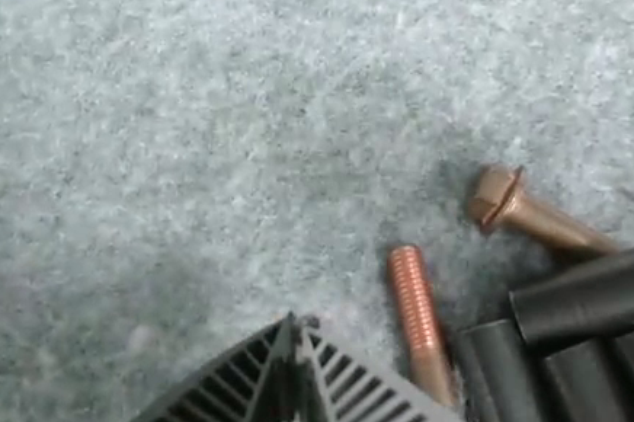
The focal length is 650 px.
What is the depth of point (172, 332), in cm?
16.9
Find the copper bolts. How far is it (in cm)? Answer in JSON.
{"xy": [420, 325], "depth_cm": 16.2}
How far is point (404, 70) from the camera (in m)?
0.190
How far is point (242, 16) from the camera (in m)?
0.195
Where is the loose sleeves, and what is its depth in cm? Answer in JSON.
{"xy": [586, 296], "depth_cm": 15.4}
